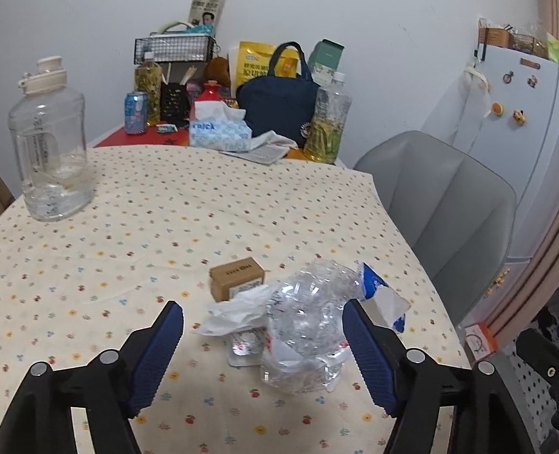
> distance the navy bag at pixel (278, 102) and point (86, 285)
Answer in a sentence.
A straight line from the navy bag at pixel (278, 102) to point (86, 285) would be 23.5 inches long.
> distance the tissue box at pixel (220, 130) and point (347, 205)
Answer in a sentence.
A straight line from the tissue box at pixel (220, 130) to point (347, 205) would be 12.3 inches long.
> distance the small brown box at pixel (237, 280) and the blue tissue pack at pixel (381, 296)
Answer in a sentence.
A straight line from the small brown box at pixel (237, 280) to the blue tissue pack at pixel (381, 296) would be 5.0 inches long.
> distance point (308, 202) and point (122, 282)
Answer in a sentence.
A straight line from point (308, 202) to point (122, 282) would be 12.5 inches long.
> distance point (448, 349) and point (287, 439)
Answer in a sentence.
A straight line from point (448, 349) to point (287, 439) would be 8.4 inches long.
> Which is the more distant of the small brown box at pixel (237, 280) and the navy bag at pixel (278, 102)? Answer in a sentence.
Comparing the navy bag at pixel (278, 102) and the small brown box at pixel (237, 280), the more distant object is the navy bag.
> From the viewpoint of this shot, is the tissue box at pixel (220, 130) under 50 inches away?
Yes.
